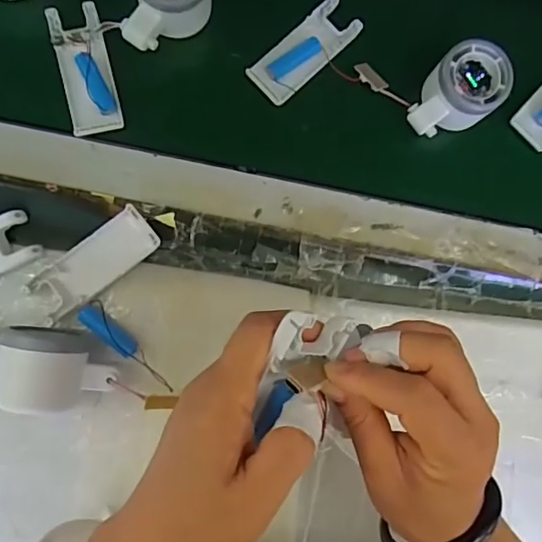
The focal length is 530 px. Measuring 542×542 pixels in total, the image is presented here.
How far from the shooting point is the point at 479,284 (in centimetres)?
45.4

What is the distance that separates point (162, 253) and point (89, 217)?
64 mm

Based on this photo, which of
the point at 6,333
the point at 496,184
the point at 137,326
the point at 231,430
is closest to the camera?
the point at 231,430

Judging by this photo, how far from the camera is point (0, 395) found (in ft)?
1.216

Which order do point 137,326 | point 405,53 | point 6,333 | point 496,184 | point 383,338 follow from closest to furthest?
point 383,338
point 6,333
point 137,326
point 496,184
point 405,53

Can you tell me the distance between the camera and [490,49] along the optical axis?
0.425 meters

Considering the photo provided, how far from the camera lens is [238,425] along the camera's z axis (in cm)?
22.8

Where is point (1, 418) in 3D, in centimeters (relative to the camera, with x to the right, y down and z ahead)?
(-20.1, 11.0, 40.4)

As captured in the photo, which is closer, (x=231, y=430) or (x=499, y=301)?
(x=231, y=430)

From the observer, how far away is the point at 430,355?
0.244 m

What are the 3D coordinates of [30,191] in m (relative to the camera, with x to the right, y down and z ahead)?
(-0.185, -0.061, 0.418)

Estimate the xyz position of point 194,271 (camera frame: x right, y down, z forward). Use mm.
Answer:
(-61, 1, 426)

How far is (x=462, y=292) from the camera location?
456 mm

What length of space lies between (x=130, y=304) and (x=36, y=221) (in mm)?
99

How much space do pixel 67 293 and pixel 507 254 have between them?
35.9 centimetres

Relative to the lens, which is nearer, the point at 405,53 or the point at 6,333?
the point at 6,333

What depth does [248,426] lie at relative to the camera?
0.766 feet

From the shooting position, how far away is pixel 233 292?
1.406ft

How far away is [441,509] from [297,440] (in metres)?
0.078

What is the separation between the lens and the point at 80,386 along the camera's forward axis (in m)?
0.386

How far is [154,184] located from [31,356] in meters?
0.164

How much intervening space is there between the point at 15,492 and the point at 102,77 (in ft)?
1.073
